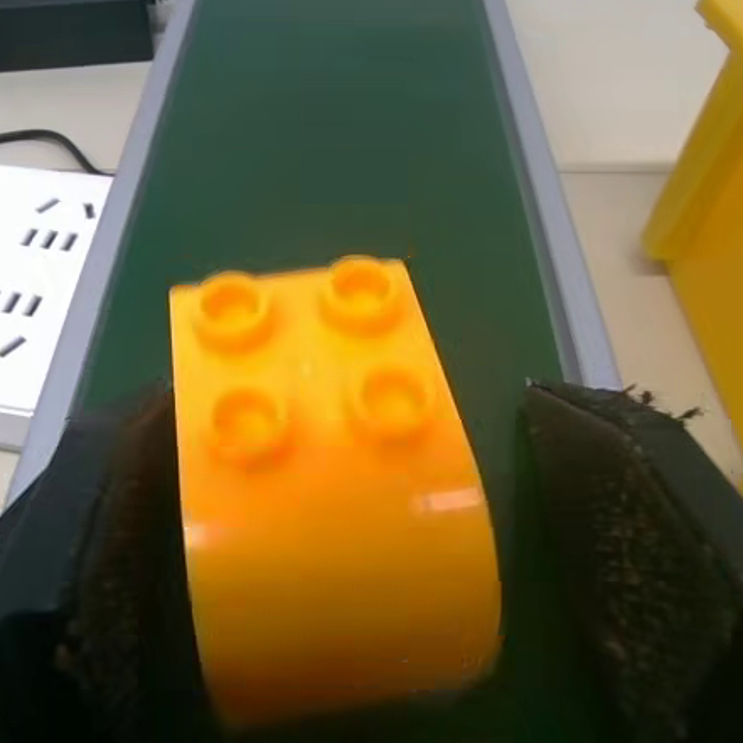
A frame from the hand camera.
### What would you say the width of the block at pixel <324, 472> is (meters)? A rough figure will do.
About 0.03 m across.

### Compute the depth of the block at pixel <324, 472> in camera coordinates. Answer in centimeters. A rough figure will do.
The block at pixel <324, 472> sits about 7 cm away.

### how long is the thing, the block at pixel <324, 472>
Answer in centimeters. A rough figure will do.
That's around 5 cm.

